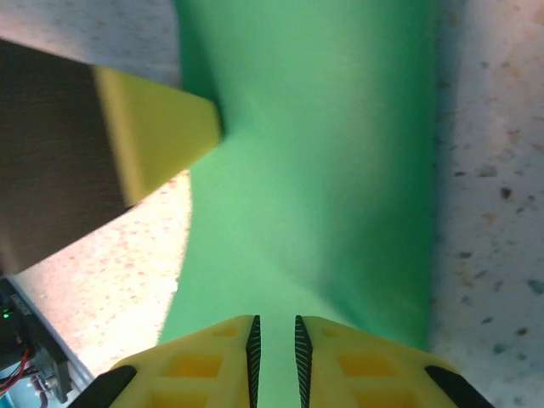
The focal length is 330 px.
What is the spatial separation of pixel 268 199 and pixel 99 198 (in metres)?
0.050

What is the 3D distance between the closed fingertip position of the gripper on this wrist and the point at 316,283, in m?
0.021

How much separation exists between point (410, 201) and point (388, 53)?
35 millimetres

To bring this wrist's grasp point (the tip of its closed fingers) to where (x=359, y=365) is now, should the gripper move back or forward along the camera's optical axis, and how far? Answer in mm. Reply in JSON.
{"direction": "back", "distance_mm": 24}

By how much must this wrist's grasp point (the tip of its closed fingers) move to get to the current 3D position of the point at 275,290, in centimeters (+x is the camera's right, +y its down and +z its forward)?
(0.0, -0.5, 2.6)

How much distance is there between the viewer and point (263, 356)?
5.22 inches

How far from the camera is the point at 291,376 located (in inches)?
4.93

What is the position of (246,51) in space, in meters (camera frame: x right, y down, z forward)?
(-0.008, -0.047, 0.100)

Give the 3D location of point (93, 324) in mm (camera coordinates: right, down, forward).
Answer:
(-136, 88, 249)

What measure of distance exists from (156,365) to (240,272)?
0.066m

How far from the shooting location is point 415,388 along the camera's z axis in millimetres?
55

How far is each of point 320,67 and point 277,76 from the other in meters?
0.014

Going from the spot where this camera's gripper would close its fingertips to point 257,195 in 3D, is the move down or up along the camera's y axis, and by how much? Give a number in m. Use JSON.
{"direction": "up", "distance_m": 0.039}

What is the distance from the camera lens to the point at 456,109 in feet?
0.231

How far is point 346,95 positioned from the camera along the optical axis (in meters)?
0.085

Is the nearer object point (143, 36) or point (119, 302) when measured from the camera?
point (143, 36)

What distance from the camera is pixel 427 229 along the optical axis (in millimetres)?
81

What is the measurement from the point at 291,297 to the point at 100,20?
0.142 meters

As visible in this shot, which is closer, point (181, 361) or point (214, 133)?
point (181, 361)

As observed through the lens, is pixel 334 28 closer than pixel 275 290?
Yes

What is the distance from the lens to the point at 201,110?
4.03 inches

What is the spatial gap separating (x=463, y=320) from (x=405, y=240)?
0.024 m

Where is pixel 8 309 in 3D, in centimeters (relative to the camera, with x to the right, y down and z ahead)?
(-29.8, 11.6, 37.2)

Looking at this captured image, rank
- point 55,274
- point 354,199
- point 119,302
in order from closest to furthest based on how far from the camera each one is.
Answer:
point 354,199 < point 119,302 < point 55,274

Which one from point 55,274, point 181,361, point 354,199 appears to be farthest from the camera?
point 55,274

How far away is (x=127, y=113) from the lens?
0.082 metres

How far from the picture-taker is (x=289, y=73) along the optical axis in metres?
0.093
